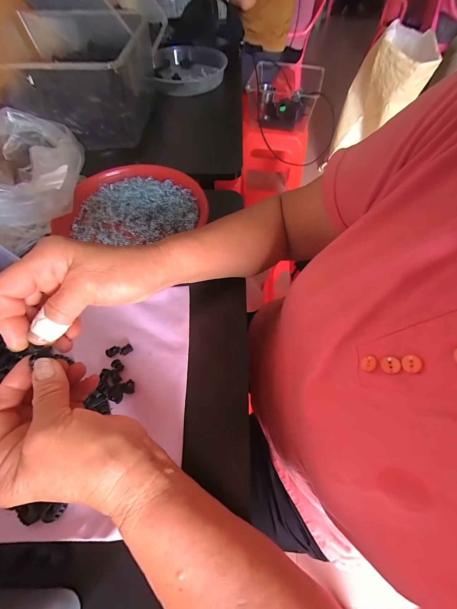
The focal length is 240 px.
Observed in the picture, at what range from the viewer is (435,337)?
157 millimetres

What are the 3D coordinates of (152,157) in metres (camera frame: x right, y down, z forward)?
(-0.300, -0.578, 0.926)

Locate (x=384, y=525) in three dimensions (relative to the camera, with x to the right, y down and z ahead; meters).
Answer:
(0.099, 0.141, 0.150)

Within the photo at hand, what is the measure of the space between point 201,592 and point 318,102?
4.614 feet

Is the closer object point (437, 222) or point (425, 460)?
point (425, 460)

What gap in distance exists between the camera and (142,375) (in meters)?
0.28

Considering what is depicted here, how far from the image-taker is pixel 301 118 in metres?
1.08

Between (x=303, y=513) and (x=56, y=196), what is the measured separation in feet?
1.84

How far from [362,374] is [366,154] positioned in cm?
19.9

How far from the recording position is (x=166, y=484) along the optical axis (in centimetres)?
17.2

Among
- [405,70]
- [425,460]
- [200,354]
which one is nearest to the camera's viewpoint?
[425,460]

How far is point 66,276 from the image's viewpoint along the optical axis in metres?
0.18

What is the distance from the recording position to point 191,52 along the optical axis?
0.67m

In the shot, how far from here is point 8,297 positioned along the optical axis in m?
0.17

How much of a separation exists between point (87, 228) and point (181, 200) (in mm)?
160

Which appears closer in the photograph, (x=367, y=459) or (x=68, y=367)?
(x=367, y=459)

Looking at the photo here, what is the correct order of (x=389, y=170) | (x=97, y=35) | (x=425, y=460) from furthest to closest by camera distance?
(x=97, y=35)
(x=389, y=170)
(x=425, y=460)

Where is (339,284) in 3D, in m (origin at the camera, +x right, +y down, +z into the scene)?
(0.100, -0.018, 0.211)

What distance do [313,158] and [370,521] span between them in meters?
1.59

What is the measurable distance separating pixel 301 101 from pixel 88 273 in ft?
4.35

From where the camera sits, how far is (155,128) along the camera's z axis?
0.77 meters

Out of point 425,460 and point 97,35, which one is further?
point 97,35

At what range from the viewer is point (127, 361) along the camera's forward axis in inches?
11.26
